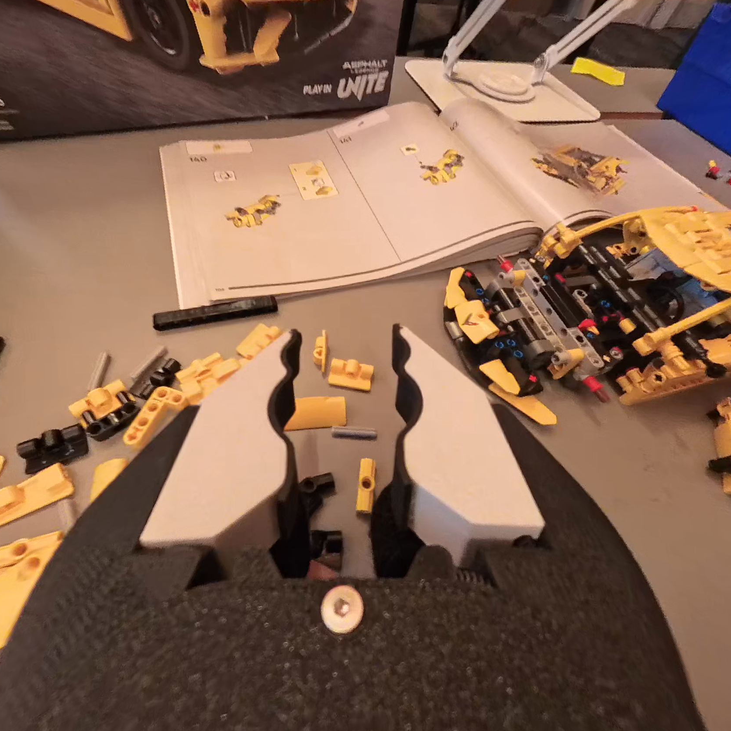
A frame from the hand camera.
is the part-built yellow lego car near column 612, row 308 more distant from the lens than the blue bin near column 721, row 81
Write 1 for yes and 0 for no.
0
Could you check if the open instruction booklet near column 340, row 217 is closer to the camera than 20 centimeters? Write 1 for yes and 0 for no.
0
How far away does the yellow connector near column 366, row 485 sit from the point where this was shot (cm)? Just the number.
17.1
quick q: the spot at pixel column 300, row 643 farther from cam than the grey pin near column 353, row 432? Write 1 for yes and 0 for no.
0
